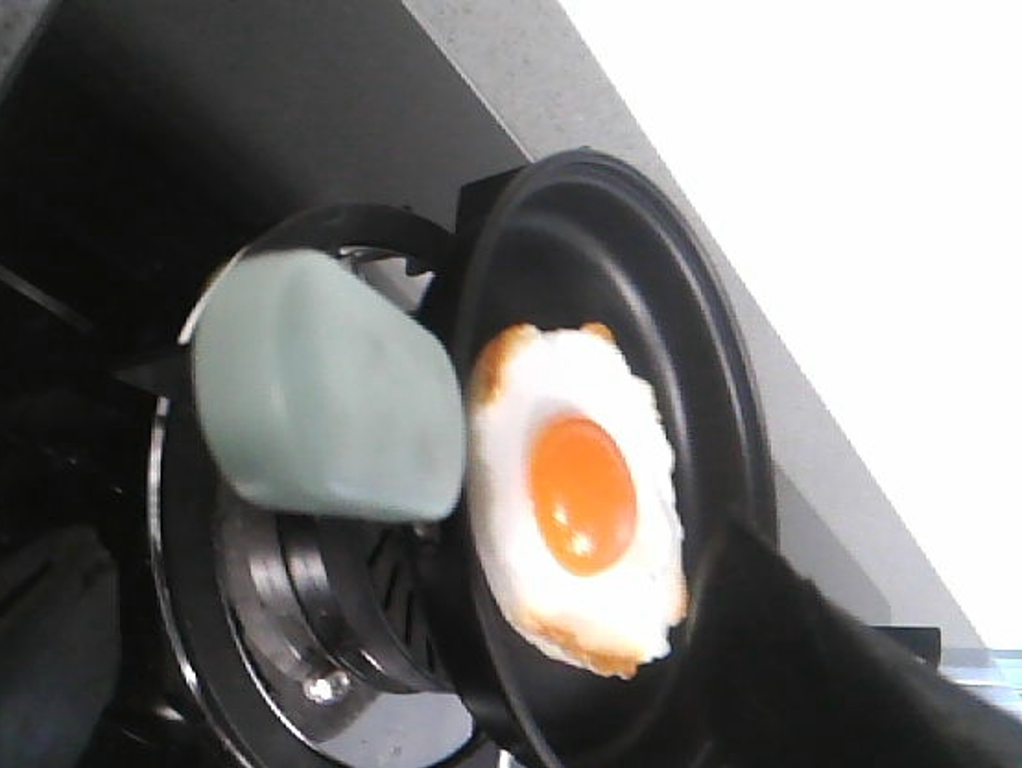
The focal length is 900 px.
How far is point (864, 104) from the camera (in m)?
0.440
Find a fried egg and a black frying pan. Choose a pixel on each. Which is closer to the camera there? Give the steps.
Fried egg: at (572, 512), depth ≈ 22.5 cm
Black frying pan: at (572, 240), depth ≈ 26.0 cm
Comparison: 22.5 < 26.0
Closer to the camera: fried egg
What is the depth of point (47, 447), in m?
0.197
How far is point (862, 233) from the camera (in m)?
0.520
